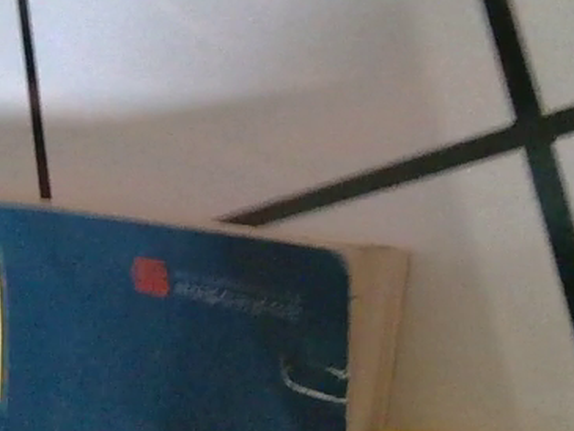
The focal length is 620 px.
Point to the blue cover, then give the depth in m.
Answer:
(162, 375), 0.101 m

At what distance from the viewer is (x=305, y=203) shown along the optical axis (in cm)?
10.7

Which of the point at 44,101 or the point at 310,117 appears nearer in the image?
the point at 310,117

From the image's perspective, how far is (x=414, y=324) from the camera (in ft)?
0.32

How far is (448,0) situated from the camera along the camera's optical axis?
0.10 meters

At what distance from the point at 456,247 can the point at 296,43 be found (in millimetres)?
45

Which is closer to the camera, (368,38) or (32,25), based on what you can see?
(368,38)

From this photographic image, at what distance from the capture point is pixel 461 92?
0.10m

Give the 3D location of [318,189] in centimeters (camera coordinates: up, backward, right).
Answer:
(0.4, -10.6, 0.5)

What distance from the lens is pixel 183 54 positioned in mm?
123

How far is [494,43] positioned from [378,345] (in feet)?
0.16

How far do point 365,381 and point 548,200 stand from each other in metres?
0.04

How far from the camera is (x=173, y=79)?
12.3 cm

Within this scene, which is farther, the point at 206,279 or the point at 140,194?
the point at 140,194

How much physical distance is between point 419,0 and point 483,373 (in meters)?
0.06

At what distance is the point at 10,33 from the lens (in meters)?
0.15

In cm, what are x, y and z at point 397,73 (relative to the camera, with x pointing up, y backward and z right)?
(2.3, -10.2, 1.7)

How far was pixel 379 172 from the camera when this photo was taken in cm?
10.1
